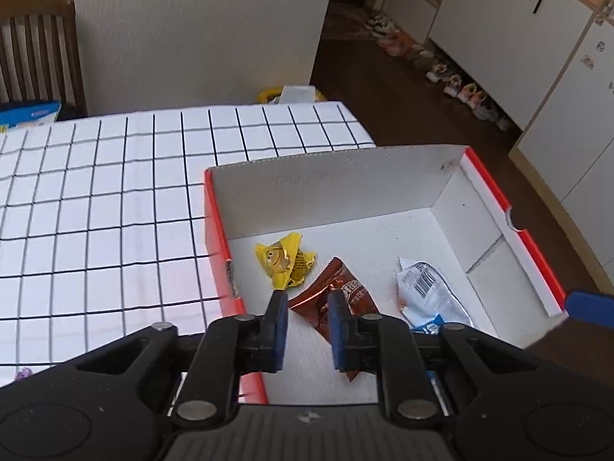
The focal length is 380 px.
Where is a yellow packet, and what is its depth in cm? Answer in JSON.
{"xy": [282, 260], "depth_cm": 34.1}
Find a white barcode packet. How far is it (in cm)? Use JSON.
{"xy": [430, 304], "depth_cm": 34.9}
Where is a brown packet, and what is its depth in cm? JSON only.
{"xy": [310, 304], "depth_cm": 30.9}
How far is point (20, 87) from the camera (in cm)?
86.0
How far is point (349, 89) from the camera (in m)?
1.996
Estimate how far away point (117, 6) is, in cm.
86.9
